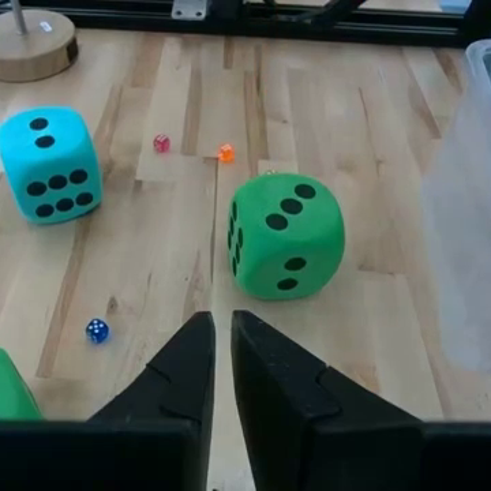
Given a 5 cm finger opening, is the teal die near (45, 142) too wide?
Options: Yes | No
Yes
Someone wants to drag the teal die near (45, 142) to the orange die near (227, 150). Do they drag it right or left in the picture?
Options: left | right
right
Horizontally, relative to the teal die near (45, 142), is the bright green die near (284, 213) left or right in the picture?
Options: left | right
right
